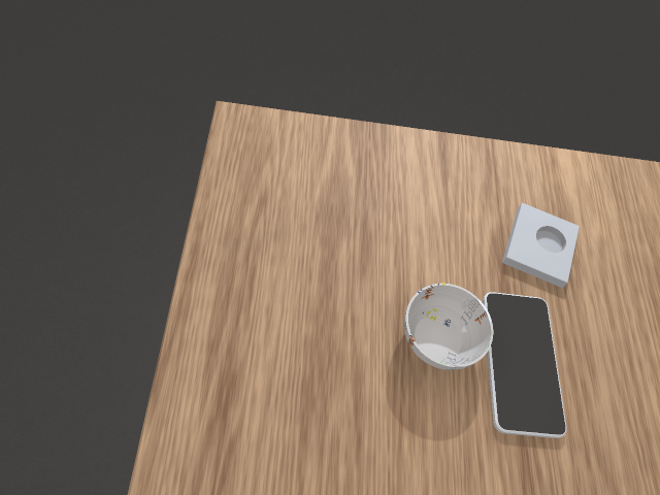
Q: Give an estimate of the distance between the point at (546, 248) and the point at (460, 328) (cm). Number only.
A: 16
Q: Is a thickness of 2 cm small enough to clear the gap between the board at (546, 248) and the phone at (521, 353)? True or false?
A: true
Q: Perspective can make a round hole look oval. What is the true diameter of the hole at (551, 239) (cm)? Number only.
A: 4
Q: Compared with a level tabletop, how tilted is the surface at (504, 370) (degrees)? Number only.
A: 0
